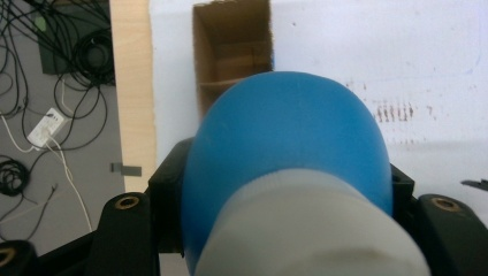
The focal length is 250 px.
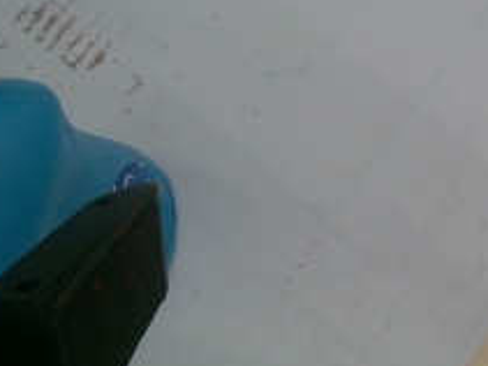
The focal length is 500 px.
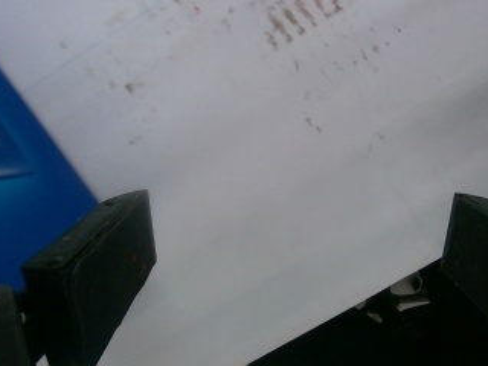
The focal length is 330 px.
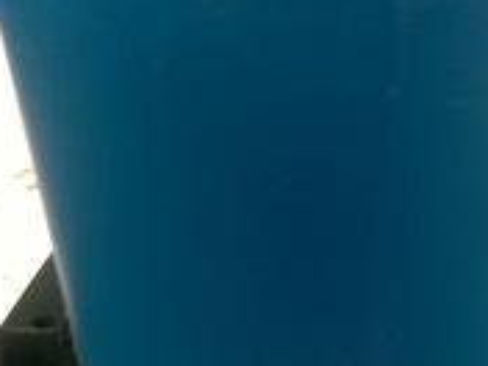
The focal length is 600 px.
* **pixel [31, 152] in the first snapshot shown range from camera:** 1311 mm
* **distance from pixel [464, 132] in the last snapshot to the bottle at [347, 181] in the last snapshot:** 9 mm
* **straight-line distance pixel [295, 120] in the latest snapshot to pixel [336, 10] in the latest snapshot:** 8 mm
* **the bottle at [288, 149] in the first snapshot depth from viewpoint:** 75 mm
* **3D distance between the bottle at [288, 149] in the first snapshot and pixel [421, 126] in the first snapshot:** 507 mm
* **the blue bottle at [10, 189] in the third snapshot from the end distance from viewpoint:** 168 mm
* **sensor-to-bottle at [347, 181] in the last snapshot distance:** 46 mm
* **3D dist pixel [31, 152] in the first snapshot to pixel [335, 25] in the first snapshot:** 1573 mm
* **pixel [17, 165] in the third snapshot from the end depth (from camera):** 170 mm
